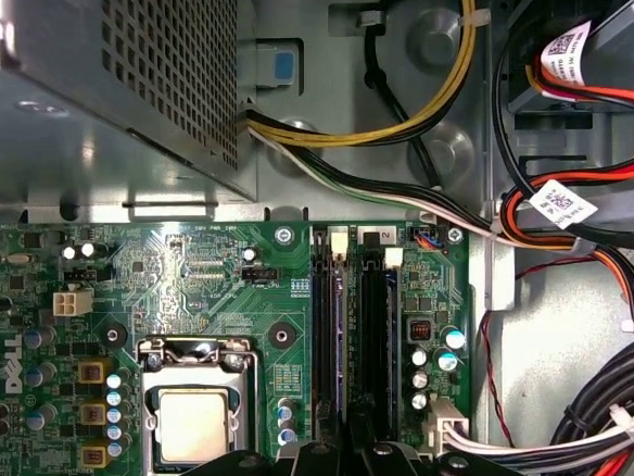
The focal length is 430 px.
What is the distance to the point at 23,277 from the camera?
18.9cm

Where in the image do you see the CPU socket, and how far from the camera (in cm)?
(199, 421), 17.9 cm

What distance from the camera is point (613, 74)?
14.3cm

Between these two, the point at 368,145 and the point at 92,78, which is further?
the point at 368,145

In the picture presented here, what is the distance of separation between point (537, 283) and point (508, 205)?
0.058m

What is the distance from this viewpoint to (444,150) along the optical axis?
0.638 feet

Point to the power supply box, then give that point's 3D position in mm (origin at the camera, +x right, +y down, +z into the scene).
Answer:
(112,83), at (-32, -24, 67)

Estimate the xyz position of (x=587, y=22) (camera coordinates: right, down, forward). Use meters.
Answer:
(0.076, -0.061, 0.122)

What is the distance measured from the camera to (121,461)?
0.185 metres

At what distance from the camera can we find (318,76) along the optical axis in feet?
0.646

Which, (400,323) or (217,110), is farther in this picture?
(400,323)

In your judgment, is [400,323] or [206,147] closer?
[206,147]

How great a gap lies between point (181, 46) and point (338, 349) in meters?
0.115

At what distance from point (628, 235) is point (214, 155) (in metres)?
0.119

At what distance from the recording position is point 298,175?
195 mm

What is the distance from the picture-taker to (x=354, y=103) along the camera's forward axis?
0.196 metres

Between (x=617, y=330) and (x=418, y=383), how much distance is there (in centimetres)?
10.3

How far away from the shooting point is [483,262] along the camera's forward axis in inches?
7.43

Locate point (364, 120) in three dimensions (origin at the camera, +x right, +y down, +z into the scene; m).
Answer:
(0.021, -0.053, 0.195)
